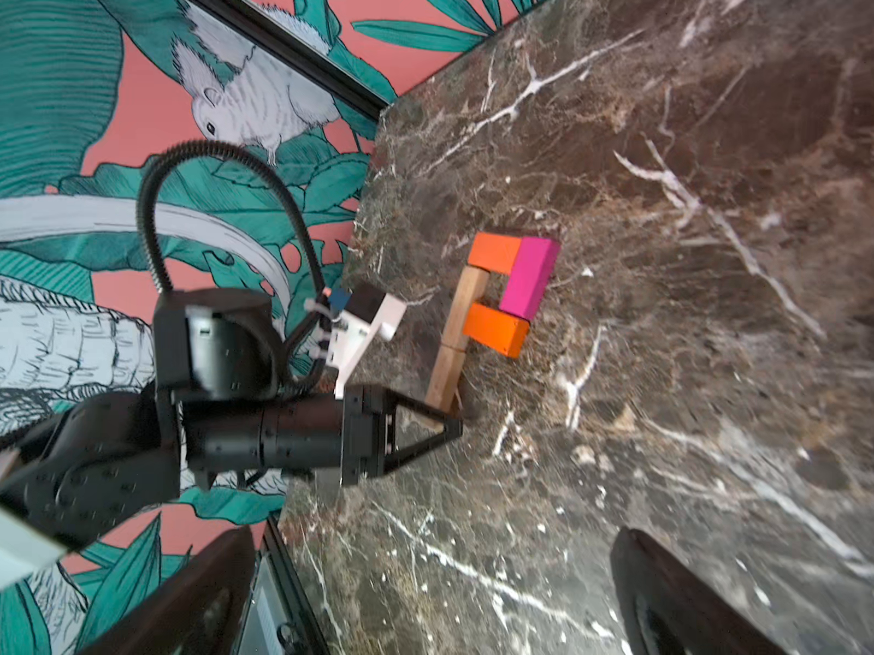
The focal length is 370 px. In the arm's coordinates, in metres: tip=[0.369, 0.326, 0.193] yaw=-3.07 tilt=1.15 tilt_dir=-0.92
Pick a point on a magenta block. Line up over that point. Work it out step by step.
Magenta block: pixel (527, 277)
Going straight down, the gripper lands at: (684, 527)
Gap right in the image ≈ -0.064 m
Gap up in the image ≈ 0.168 m
Image right, in the arm's axes = (cos(yaw), sin(yaw)) = (cos(-3.07), sin(-3.07)) = (-0.997, -0.072)
Image up, in the arm's axes = (-sin(yaw), cos(yaw)) = (0.072, -0.997)
Move = gap right × image right + gap up × image up = -0.064 × (-0.997, -0.072) + 0.168 × (0.072, -0.997) = (0.076, -0.163) m
Target = tip + move = (0.369, 0.326) + (0.076, -0.163) = (0.445, 0.163) m
Distance to move = √(0.076² + (-0.163)²) = 0.180 m
Lined up before the move (within 0.02 m)? 0.180 ≥ 0.02, so no
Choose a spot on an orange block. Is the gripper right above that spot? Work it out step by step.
Orange block: pixel (494, 254)
Going straight down, the gripper lands at: (684, 527)
Gap right in the image ≈ -0.095 m
Gap up in the image ≈ 0.204 m
Image right, in the arm's axes = (cos(yaw), sin(yaw)) = (cos(-3.07), sin(-3.07)) = (-0.997, -0.072)
Image up, in the arm's axes = (-sin(yaw), cos(yaw)) = (0.072, -0.997)
Move = gap right × image right + gap up × image up = -0.095 × (-0.997, -0.072) + 0.204 × (0.072, -0.997) = (0.109, -0.197) m
Target = tip + move = (0.369, 0.326) + (0.109, -0.197) = (0.478, 0.129) m
Distance to move = √(0.109² + (-0.197)²) = 0.225 m
Lined up (within 0.02 m)? 0.225 ≥ 0.02, so no
